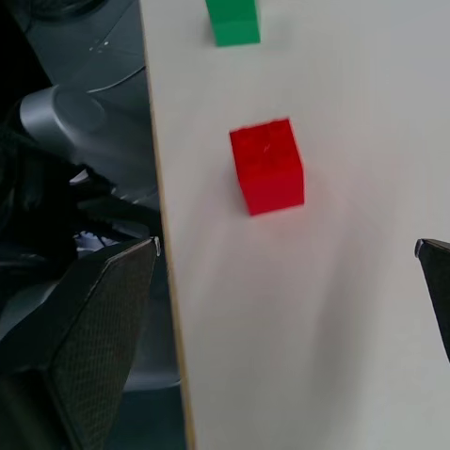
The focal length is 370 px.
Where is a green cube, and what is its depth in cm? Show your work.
Location: (233, 21)
Edges: (211, 23), (257, 18)
Size in pixels = √((257 - 211)² + (23 - 18)²) = 46 px
Physical size ≈ 3.1 cm
Distance from the camera = focal length × physical size / size in pixels = 370 × 3.1 / 46 = 24.9 cm
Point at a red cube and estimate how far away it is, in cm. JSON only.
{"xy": [267, 167], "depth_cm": 17.2}
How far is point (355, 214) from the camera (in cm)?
19.6
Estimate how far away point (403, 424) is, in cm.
14.9
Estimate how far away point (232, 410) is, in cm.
16.1
